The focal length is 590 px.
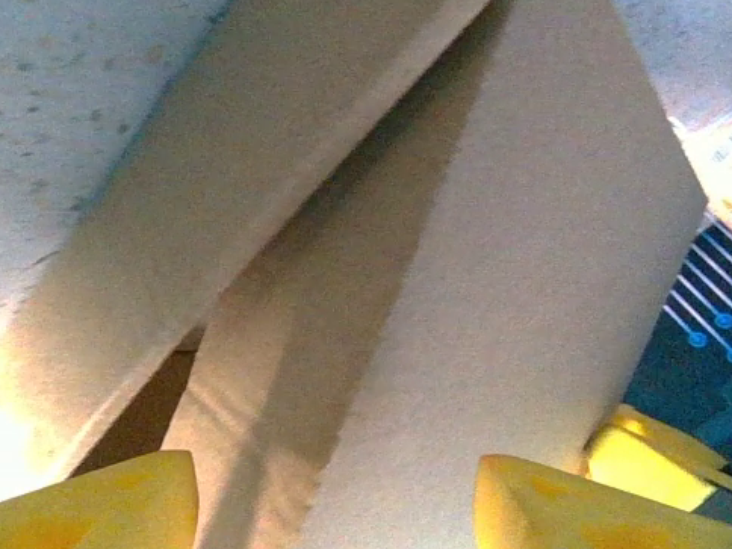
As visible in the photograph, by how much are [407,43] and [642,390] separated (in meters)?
0.776

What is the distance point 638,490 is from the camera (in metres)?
0.214

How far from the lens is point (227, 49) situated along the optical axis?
104 millimetres

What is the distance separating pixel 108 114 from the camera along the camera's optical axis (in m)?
0.108

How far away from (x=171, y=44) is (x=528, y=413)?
12.1 centimetres

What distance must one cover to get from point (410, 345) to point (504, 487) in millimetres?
26

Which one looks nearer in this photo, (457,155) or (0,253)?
(457,155)

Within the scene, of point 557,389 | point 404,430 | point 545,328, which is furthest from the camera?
point 557,389

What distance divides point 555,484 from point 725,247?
0.778 meters

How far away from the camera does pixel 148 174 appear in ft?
0.365

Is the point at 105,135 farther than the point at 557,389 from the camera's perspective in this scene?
No

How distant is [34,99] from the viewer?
0.096 m

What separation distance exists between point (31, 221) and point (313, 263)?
6.5cm

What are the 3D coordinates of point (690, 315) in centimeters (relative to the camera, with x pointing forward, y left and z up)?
(74.5, -39.6, -5.0)

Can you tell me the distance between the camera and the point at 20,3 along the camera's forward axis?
0.083 metres

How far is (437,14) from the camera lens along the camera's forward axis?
0.082 metres

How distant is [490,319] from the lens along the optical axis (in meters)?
0.113

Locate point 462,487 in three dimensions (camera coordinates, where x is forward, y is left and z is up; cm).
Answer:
(13.8, -2.2, -4.9)

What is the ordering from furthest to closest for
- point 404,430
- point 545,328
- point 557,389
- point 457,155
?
point 557,389 → point 545,328 → point 404,430 → point 457,155

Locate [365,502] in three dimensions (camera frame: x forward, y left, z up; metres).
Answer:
(0.106, 0.000, -0.041)

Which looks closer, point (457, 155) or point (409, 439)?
point (457, 155)

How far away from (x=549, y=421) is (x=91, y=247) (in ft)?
0.435

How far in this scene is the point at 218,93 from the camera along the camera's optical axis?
10.2 centimetres
